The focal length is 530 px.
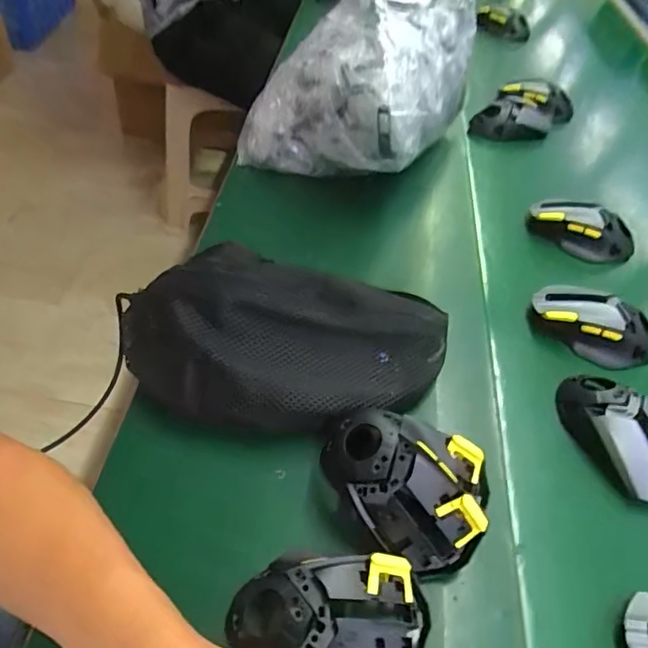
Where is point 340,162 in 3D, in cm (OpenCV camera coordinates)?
(1.8, -18.1, 60.9)

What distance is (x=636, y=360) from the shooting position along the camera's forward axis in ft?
1.620

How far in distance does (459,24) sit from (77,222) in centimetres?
139.5

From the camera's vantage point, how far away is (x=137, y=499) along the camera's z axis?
0.393 metres

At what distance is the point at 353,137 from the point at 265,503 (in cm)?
39.1

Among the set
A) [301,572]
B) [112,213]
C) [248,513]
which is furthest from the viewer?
[112,213]

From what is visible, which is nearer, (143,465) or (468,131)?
(143,465)

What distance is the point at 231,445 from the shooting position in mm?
397

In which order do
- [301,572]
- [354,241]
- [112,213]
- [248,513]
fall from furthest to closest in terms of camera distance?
[112,213] → [354,241] → [248,513] → [301,572]

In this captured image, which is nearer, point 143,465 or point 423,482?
point 423,482

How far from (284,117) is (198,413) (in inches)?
15.07

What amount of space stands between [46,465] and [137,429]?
8.5cm

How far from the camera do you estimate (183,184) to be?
1536 millimetres

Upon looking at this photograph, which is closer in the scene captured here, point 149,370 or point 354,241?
point 149,370

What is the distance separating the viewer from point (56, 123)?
1.865m

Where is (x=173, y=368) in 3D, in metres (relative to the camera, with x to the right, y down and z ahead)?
(-0.118, 0.035, 0.403)

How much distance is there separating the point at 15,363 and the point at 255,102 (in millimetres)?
970

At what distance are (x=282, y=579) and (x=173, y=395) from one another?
168 millimetres

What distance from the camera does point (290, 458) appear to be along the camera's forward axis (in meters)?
0.388

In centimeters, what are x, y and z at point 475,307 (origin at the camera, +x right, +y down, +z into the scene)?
(15.6, -1.6, 55.0)

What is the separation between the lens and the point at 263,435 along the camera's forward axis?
395 mm

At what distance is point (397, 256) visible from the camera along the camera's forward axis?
662 millimetres

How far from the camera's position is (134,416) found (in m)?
0.407
